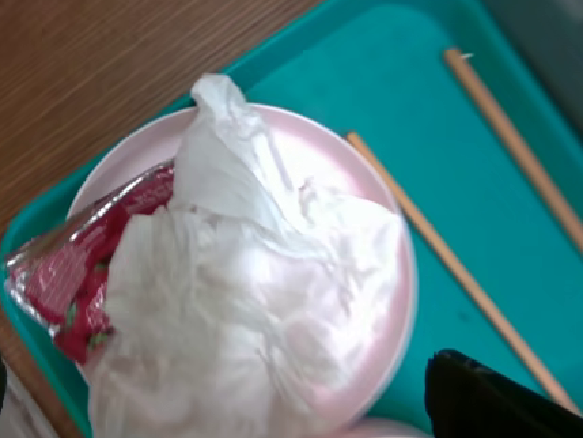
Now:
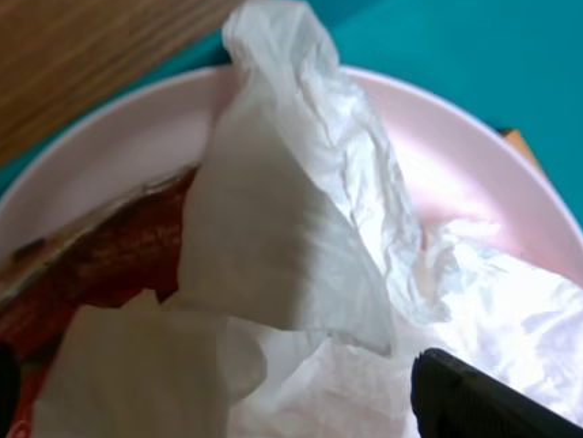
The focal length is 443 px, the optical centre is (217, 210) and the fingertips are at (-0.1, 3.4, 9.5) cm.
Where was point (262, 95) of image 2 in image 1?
[207, 116]
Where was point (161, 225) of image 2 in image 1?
[167, 180]
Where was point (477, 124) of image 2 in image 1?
[328, 129]
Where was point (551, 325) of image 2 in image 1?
[376, 230]
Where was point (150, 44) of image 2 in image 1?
[159, 98]
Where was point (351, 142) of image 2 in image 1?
[254, 137]
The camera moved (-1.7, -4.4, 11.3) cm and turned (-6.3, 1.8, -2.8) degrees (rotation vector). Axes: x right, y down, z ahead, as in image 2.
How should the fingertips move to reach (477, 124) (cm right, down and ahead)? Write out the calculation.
Same point in image 1: (328, 129)
Lens distortion: small
Without the rotation = (328, 129) rotated by (6.3, -1.8, 2.8) degrees = (321, 84)
Disparity in x = 321 - 477 = -156 px
Pixels from centre = 321 - 217 = 104 px
Depth = (focal length · move right - pixels from centre · move ahead) / disparity = (443 · (-1.7) - 104 · 11.3) / (-156) = (-753.1 - 1175.2) / (-156) = -1928.3 / (-156) = 12.4 cm
Right of the camera = (x - centre x) · depth / focal length = (477 - 217) · 12.4 / 443 = 7.3 cm
Down from the camera = (y - centre y) · depth / focal length = (124 - 210) · 12.4 / 443 = -2.4 cm
Offset = (right, down, depth) - fingertips = (7.3, -2.4, 12.4) - (-0.1, 3.4, 9.5) = (7.4, -5.8, 2.9) cm
If I closed now, would that point be between the fingertips? no
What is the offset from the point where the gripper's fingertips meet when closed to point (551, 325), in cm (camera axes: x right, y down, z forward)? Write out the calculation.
Same point in image 1: (376, 230)
Lens distortion: small
Without the rotation = (376, 230) rotated by (6.3, -1.8, 2.8) degrees = (361, 189)
Disparity in x = 361 - 551 = -190 px
Pixels from centre = 361 - 217 = 144 px
Depth = (focal length · move right - pixels from centre · move ahead) / disparity = (443 · (-1.7) - 144 · 11.3) / (-190) = (-753.1 - 1627.2) / (-190) = -2380.3 / (-190) = 12.5 cm
Right of the camera ≈ 9.6 cm
Down from the camera ≈ 3.3 cm
Offset = (right, down, depth) - fingertips = (9.6, 3.3, 12.5) - (-0.1, 3.4, 9.5) = (9.7, -0.1, 3.0) cm
If I closed now, would that point be between the fingertips? no
